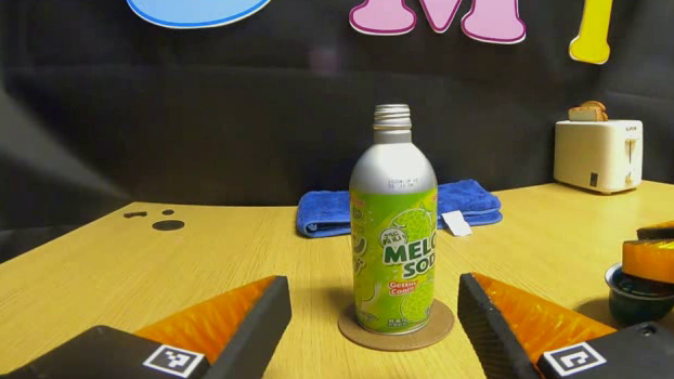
For the dark teacup near <634, 296> versus the white toaster near <598, 154>, closer to the camera is the dark teacup.
Comparing the folded blue towel near <469, 199> and the round coaster near <397, 339>, the smaller distance from the camera belongs to the round coaster.
Looking at pixel <127, 329> and pixel <606, 190>, what sits nearer the lens is pixel <127, 329>.
Looking through the camera, pixel <649, 41> is about 541mm away.
The range from the camera to pixel <557, 299> is 273mm.
The direct distance between the white toaster near <598, 154> and the round coaster near <397, 339> works out to 616mm.
